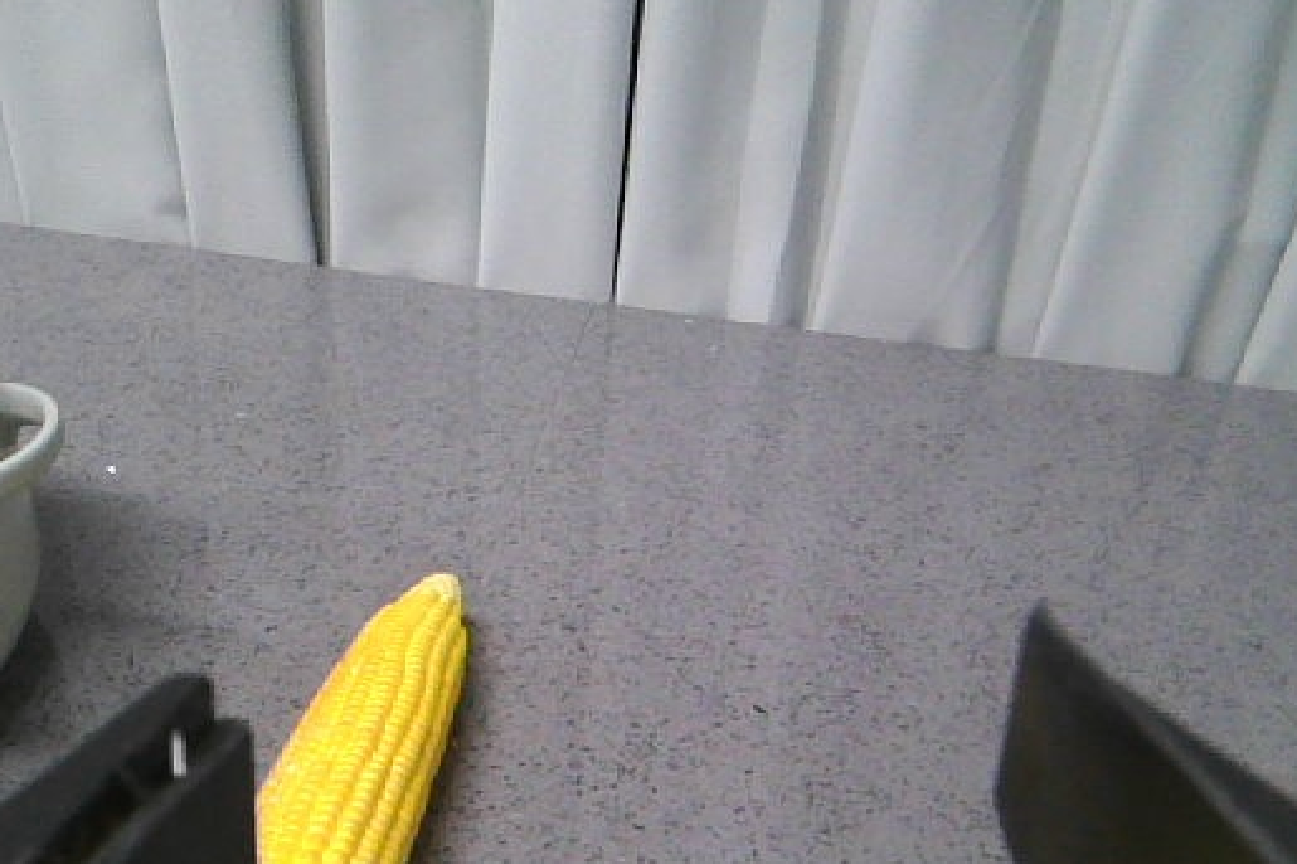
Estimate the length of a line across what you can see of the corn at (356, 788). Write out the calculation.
Real size ≈ 5.0 cm
Edge pixels: (275, 760), (427, 813)
Apparent size = √((427 - 275)² + (813 - 760)²) = 161 px
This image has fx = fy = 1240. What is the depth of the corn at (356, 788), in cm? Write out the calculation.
Depth = focal length · real size / apparent size = 1240 · 5.0 / 161 = 38.5 cm
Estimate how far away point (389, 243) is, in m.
0.812
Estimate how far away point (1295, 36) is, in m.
0.664
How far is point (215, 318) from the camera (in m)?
0.742
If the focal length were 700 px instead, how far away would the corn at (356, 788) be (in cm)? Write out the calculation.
Depth = focal length · real size / apparent size = 700 · 5.0 / 161 = 21.7 cm
